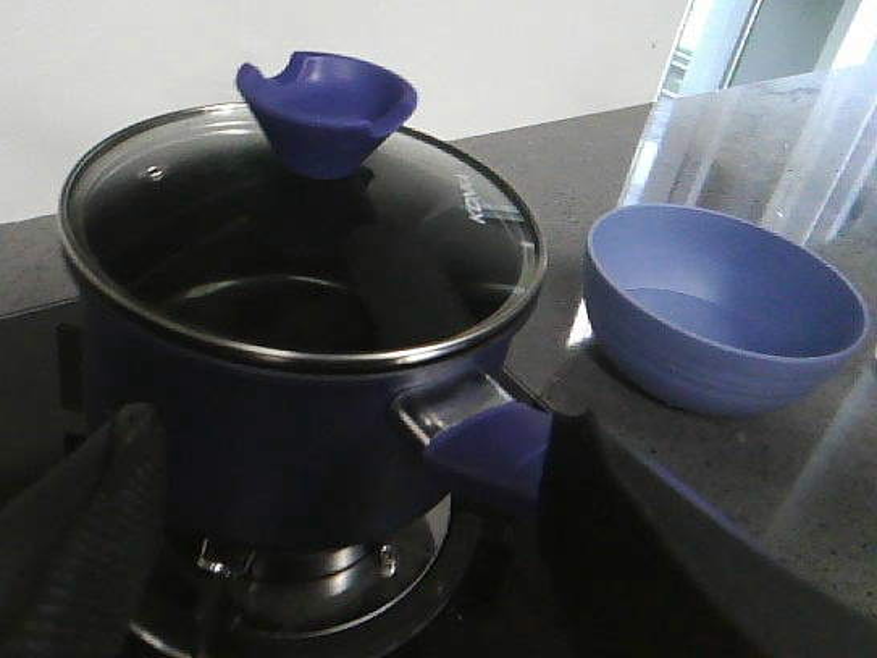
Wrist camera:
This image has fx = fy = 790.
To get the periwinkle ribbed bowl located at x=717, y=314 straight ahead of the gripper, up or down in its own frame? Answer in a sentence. For pointing at the periwinkle ribbed bowl located at x=717, y=314, the required vertical shift in gripper coordinates is down.
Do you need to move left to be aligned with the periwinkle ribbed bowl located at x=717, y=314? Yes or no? no
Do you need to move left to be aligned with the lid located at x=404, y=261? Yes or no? no
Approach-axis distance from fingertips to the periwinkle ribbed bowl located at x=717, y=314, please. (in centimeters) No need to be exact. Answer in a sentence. Counting only the direction the gripper points, the periwinkle ribbed bowl located at x=717, y=314 is ahead of the jaw tips by 35 cm.
